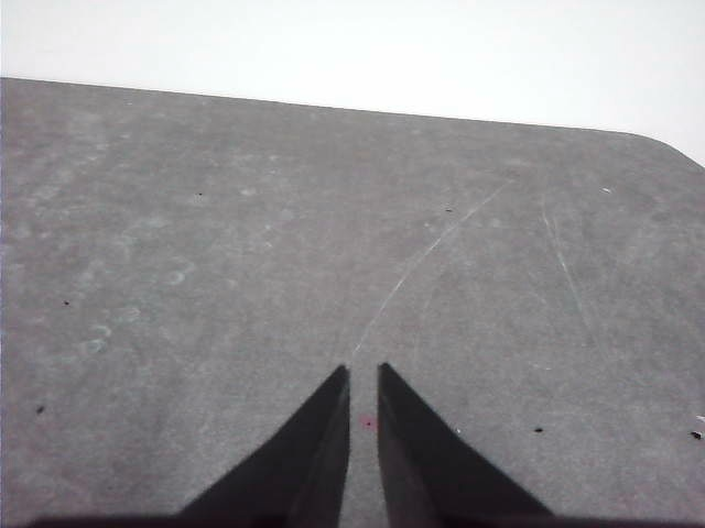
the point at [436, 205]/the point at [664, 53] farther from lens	point at [664, 53]
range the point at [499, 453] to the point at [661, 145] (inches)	25.7
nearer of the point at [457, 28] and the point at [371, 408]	point at [371, 408]
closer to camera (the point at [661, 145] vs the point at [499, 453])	point at [499, 453]
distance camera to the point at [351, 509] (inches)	8.5
